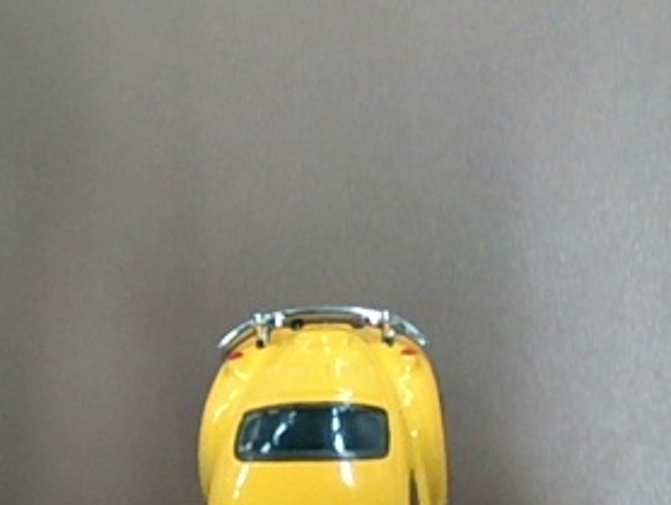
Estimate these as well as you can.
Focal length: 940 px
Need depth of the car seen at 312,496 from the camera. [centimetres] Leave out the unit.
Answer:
14.5
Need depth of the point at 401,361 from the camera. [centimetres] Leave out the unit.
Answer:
15.9
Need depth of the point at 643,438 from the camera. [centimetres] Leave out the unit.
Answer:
17.5
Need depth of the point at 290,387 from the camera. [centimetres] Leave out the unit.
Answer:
15.1
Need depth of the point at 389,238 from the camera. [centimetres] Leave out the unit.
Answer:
18.7
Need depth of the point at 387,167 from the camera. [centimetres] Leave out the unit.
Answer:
18.9
